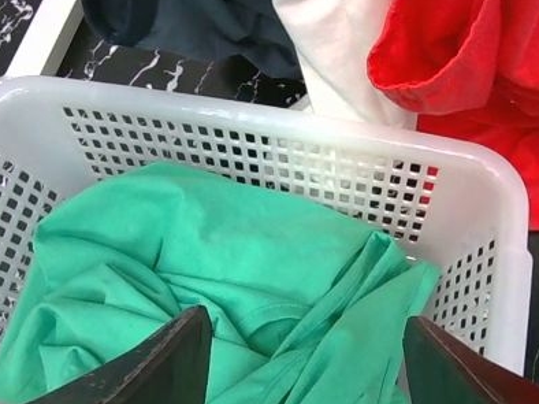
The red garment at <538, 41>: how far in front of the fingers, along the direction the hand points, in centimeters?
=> ~15.1 centimeters
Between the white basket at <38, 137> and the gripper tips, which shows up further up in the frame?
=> The white basket at <38, 137>
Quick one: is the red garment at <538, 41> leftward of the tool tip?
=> No
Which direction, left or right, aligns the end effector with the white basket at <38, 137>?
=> Left
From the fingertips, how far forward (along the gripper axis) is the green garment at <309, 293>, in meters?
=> ~0.109 meters
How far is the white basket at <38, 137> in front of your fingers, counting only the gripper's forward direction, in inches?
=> ~8.5 inches
